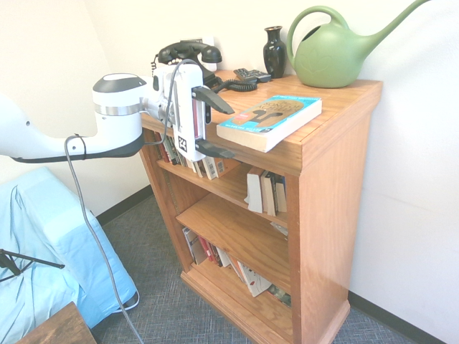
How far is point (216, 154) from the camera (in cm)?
53.5
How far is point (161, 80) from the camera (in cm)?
55.1
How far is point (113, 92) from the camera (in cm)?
55.6
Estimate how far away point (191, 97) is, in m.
0.531
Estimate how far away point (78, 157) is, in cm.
57.1
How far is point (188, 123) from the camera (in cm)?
55.5
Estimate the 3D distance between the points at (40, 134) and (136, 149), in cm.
18.4
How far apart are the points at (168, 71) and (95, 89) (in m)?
0.161
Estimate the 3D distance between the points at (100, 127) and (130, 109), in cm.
8.0
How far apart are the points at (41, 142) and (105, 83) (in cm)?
16.5
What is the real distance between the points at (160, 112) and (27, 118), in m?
0.231
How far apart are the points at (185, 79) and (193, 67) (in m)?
0.028
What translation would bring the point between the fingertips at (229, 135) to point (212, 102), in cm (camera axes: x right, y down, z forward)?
-2.9, -5.4, -1.5
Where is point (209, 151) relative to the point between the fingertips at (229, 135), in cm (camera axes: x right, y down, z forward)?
-3.8, 2.6, 5.0
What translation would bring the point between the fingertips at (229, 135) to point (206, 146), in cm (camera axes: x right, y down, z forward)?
-4.4, 1.6, 5.0
